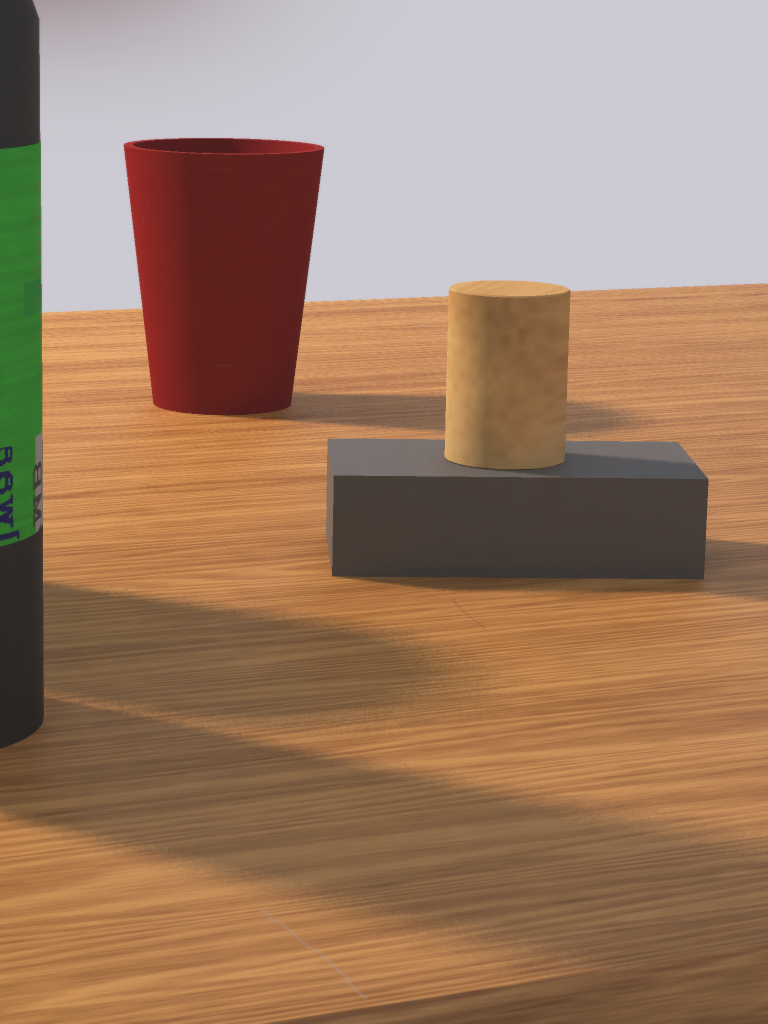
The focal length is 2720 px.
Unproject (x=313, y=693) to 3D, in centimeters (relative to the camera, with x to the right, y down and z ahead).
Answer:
(-1.5, 3.8, 56.8)

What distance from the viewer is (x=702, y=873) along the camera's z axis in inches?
18.28

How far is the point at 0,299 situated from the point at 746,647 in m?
0.197

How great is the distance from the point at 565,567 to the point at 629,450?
1.86 inches

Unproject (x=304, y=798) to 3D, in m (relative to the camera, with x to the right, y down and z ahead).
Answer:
(-0.015, 0.053, 0.500)

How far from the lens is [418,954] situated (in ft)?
1.395

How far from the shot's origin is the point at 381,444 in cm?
70.5

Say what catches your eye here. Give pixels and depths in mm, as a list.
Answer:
- cup (223,267): 869 mm

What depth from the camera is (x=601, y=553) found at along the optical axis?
67.2 cm

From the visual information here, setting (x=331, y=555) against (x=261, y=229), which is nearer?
(x=331, y=555)

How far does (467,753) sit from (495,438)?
0.519ft

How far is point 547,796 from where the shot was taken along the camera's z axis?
50.4cm

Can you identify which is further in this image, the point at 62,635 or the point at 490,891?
the point at 62,635

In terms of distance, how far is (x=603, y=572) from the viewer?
0.673 metres

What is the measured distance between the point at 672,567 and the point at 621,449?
0.146 ft

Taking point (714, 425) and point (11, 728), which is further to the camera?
point (714, 425)

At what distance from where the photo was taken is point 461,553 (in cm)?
67.0

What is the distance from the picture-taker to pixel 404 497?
0.666 meters
